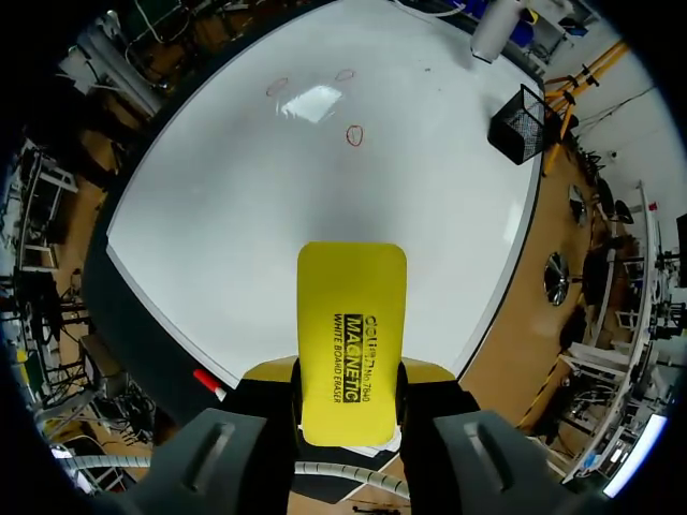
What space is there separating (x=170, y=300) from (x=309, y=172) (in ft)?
0.81

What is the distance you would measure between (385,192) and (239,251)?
18.0 cm

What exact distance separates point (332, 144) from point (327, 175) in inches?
1.74

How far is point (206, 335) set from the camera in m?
0.23

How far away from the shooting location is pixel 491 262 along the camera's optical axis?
251 mm

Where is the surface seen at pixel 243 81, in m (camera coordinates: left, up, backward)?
(0.174, 0.298, -0.250)

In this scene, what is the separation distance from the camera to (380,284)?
0.09 m

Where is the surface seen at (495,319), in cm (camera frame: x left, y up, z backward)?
(-20.0, -7.7, -25.7)

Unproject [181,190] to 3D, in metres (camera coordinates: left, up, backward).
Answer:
(0.230, 0.099, -0.237)

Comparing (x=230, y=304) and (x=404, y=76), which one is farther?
(x=404, y=76)

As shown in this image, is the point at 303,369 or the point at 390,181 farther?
the point at 390,181

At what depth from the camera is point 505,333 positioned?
257mm

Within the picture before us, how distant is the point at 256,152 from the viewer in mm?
244

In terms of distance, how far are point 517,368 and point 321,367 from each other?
1.144 feet

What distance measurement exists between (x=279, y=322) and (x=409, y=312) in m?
0.14

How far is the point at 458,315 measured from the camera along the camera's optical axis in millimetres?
245

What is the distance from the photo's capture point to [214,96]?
0.25m

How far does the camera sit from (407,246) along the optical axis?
0.25 meters

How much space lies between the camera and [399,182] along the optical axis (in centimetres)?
25.0

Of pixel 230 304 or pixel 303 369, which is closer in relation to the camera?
pixel 303 369

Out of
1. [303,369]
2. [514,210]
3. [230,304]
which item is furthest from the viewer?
[514,210]

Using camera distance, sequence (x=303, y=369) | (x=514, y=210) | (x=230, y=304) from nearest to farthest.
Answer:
(x=303, y=369) → (x=230, y=304) → (x=514, y=210)

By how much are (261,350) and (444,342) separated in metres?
0.21
